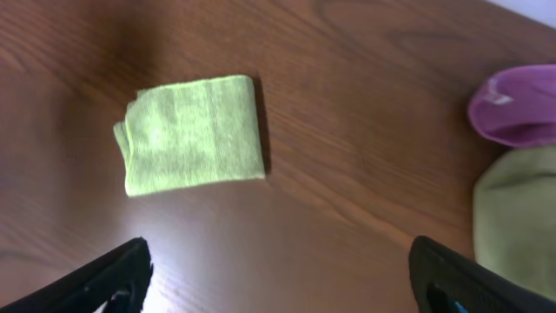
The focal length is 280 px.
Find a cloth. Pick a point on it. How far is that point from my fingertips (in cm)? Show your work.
Where the fingertips would meet: at (274, 258), depth ~ 9.5 cm
Cloth: at (186, 134), depth ~ 30.8 cm
Ahead = object depth - fingertip depth = 30.8 - 9.5 = 21.3 cm
Right of the fingertips ~ -9.7 cm
Down from the fingertips ~ -5.7 cm
Distance = sqrt(ahead**2 + right**2 + down**2) = sqrt(21.3**2 + (-9.7)**2 + (-5.7)**2) = 24.1 cm
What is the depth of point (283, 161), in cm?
34.0
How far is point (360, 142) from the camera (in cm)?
34.5
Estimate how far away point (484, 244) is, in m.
0.313
